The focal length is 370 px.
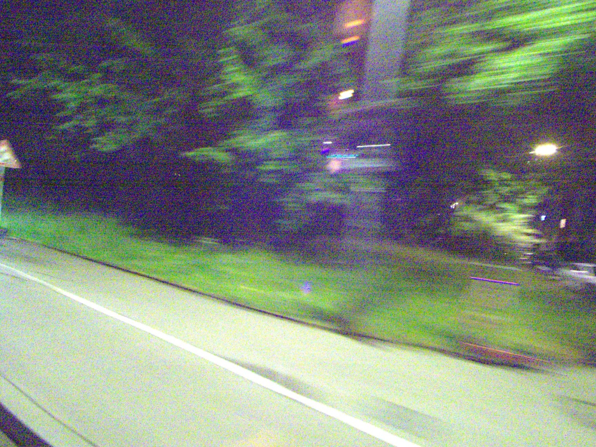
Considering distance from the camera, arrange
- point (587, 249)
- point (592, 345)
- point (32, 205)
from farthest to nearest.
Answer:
1. point (587, 249)
2. point (32, 205)
3. point (592, 345)

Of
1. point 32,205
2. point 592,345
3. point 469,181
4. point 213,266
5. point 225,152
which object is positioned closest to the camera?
point 592,345

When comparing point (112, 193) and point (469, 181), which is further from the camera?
point (112, 193)

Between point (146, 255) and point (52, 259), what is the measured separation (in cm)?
192

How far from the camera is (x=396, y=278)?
7830 mm

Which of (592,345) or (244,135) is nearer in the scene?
(592,345)

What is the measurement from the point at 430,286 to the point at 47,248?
30.8ft

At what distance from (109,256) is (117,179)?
734 inches

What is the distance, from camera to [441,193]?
20.8 m

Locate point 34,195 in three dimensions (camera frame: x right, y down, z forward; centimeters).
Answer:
(-1203, -124, 1710)

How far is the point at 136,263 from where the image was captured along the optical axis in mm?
8159

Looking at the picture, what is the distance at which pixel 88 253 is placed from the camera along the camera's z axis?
29.8ft

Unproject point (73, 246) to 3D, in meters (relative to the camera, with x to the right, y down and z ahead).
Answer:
(-5.81, 0.57, 9.67)

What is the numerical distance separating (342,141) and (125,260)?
5.96 meters

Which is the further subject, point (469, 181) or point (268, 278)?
point (469, 181)

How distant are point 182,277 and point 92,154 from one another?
721 cm

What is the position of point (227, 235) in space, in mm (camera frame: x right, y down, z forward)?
(-2531, 440, 13260)

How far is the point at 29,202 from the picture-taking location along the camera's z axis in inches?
621

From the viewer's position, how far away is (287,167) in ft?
32.2

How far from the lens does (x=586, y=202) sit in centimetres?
4396

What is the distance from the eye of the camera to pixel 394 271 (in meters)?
9.43

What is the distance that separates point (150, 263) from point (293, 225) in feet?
11.4

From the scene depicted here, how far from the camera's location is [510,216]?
55.4 feet
